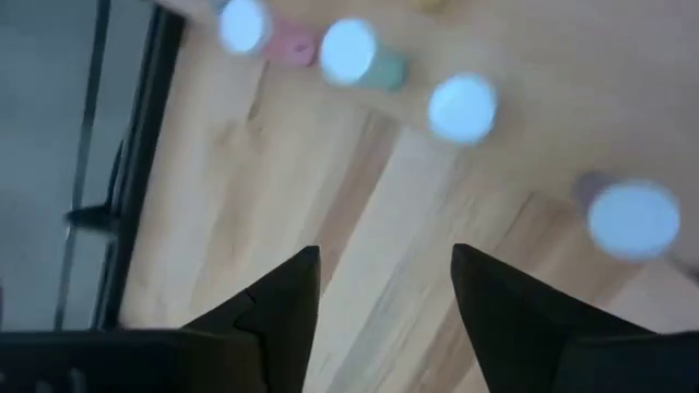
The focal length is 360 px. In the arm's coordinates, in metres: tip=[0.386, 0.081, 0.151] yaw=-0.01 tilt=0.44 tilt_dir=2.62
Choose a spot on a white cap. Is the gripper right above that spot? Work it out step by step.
White cap: pixel (462, 108)
Going straight down, the gripper lands at: (451, 198)
Offset right in the image ≈ 0.016 m
Offset up in the image ≈ 0.051 m
Image right, in the arm's axes = (cos(yaw), sin(yaw)) = (cos(-0.01), sin(-0.01)) = (1.000, -0.010)
Image up, in the arm's axes = (-sin(yaw), cos(yaw)) = (0.010, 1.000)
Move = offset right * image right + offset up * image up = 0.016 * (1.000, -0.010) + 0.051 * (0.010, 1.000) = (0.017, 0.051) m
Target = tip + move = (0.386, 0.081) + (0.017, 0.051) = (0.403, 0.132) m
Distance to move = sqrt(0.017^2 + 0.051^2) = 0.054 m
Lined up (within 0.02 m)? 0.054 >= 0.02, so no
